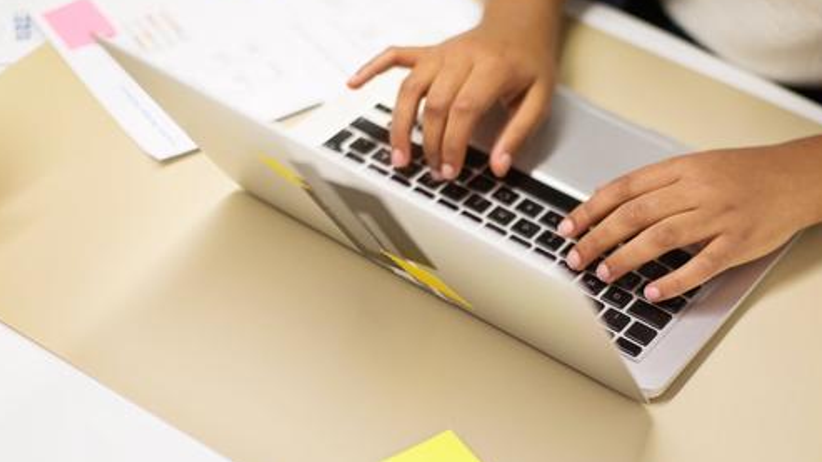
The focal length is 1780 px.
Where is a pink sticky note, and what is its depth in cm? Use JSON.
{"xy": [79, 24], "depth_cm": 149.7}
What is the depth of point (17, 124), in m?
1.40
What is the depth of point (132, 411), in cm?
120.3
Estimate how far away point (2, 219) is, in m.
1.32
